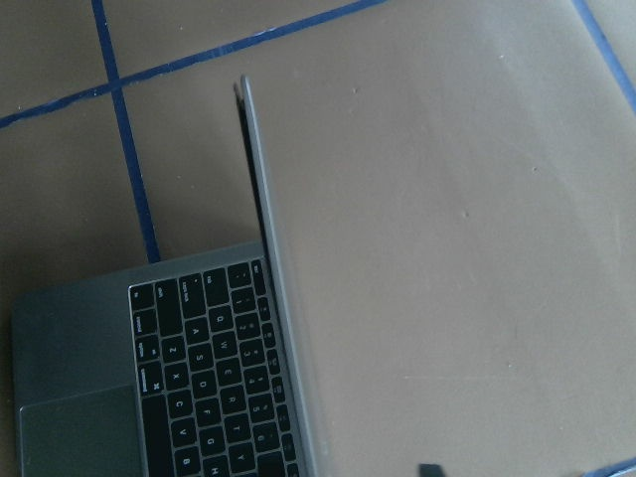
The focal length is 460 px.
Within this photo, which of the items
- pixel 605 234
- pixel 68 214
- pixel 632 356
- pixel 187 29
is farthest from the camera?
pixel 187 29

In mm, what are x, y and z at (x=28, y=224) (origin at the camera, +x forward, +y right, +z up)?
(377, -237, 14)

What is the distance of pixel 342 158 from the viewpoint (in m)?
0.370

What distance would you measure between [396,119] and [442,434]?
0.239m

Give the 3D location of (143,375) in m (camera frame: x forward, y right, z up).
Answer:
(0.334, -0.127, -0.097)

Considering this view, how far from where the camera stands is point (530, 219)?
0.346 m

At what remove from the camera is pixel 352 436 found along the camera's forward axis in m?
0.319

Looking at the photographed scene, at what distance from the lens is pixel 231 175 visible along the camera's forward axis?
0.374 meters

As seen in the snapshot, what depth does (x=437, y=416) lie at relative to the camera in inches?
12.51

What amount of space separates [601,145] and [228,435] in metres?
0.353

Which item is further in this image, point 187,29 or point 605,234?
point 187,29

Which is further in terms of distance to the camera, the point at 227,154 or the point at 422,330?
the point at 227,154

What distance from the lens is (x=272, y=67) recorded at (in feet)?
1.295

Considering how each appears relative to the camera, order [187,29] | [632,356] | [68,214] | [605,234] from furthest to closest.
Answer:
[187,29], [68,214], [605,234], [632,356]

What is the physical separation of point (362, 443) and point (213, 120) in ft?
0.906

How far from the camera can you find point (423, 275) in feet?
1.122

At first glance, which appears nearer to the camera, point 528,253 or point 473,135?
point 528,253

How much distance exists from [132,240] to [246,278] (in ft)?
0.328

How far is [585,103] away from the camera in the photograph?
0.365m

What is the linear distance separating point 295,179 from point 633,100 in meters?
0.274

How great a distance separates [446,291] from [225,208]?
0.596 ft

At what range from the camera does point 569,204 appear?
34.7 centimetres

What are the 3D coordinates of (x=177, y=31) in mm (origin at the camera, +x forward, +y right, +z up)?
(411, -125, 187)
